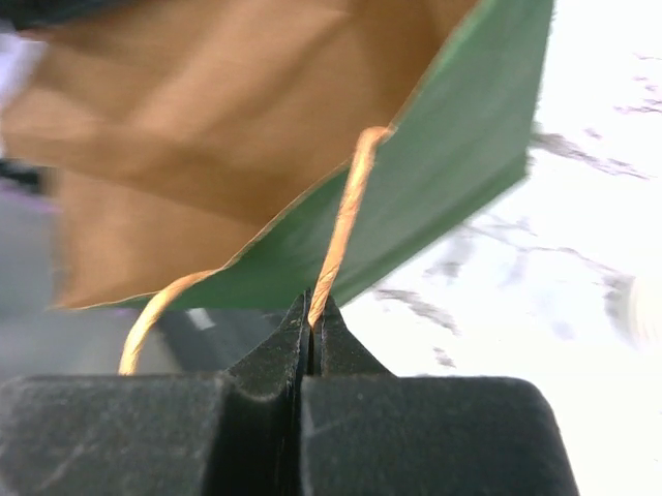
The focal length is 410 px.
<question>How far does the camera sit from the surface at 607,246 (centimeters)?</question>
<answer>The depth is 31.1 centimeters.</answer>
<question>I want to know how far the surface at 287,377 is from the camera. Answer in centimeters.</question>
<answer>7.7 centimeters.</answer>
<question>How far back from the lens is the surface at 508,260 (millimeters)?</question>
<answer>I'd say 337 millimeters.</answer>
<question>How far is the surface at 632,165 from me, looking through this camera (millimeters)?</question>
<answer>Maybe 311 millimeters.</answer>
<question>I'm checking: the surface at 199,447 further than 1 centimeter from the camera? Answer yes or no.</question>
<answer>yes</answer>
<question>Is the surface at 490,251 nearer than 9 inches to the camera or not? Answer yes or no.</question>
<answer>no</answer>
